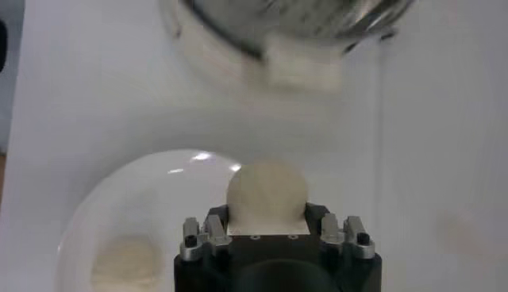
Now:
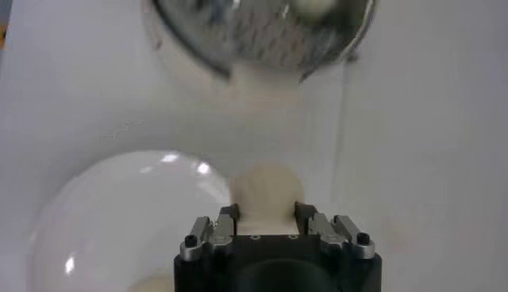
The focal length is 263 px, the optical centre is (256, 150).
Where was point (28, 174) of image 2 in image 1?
[53, 182]
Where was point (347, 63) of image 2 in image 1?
[382, 42]
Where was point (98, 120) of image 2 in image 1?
[121, 120]
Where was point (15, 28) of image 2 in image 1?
[33, 30]
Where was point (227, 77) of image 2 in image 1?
[258, 57]
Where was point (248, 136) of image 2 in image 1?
[280, 128]
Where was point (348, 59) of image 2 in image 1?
[384, 37]
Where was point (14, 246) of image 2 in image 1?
[44, 259]
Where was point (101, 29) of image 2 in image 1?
[118, 25]
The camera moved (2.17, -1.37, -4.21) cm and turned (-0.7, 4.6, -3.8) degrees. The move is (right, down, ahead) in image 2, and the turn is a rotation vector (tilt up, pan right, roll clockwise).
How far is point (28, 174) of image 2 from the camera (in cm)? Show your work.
In image 1: (53, 182)
Lens distortion: small
Without the rotation = (53, 182) rotated by (0.7, -4.6, 3.8) degrees = (16, 166)
Parallax in x = 16 - 28 = -12 px
Pixels from centre = 16 - 256 = -240 px
Depth = (focal length × move right - pixels from centre × move ahead) / parallax = (263 × 2.17 - (-240) × (-4.21)) / (-12) = (570.71 - 1010.4) / (-12) = -439.69 / (-12) = 36.6 cm
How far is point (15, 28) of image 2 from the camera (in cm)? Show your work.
In image 1: (33, 30)
Lens distortion: small
Without the rotation = (33, 30) rotated by (0.7, -4.6, 3.8) degrees = (2, 0)
Parallax in y = 0 - 28 = -28 px
Pixels from centre = 0 - 150 = -150 px
Depth = (focal length × move down - pixels from centre × move ahead) / parallax = (263 × (-1.37) - (-150) × (-4.21)) / (-28) = (-360.31 - 631.5) / (-28) = -991.81 / (-28) = 35.4 cm
